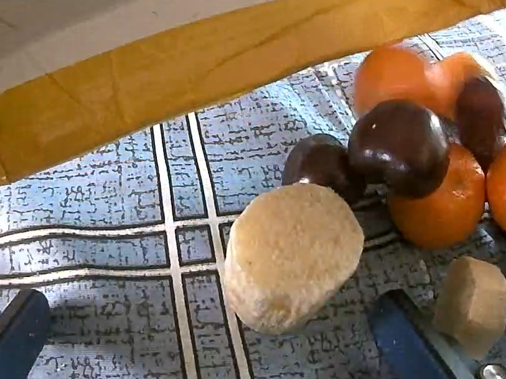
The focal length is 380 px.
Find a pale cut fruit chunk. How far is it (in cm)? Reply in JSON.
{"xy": [475, 296], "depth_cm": 8.6}
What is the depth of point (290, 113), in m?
0.151
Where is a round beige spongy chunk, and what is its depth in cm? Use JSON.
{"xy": [295, 243], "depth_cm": 9.2}
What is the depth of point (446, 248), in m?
0.118
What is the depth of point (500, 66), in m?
0.177
